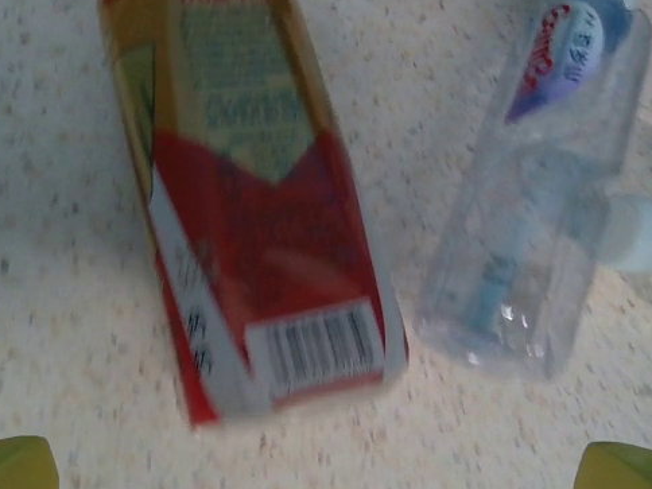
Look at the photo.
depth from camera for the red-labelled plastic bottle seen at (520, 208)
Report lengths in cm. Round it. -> 19 centimeters
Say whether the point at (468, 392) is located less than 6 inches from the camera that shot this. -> no
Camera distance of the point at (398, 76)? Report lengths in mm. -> 239 millimeters
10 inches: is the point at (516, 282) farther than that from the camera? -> no
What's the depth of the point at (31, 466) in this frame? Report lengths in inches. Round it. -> 3 inches
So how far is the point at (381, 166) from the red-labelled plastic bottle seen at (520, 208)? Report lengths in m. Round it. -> 0.06 meters
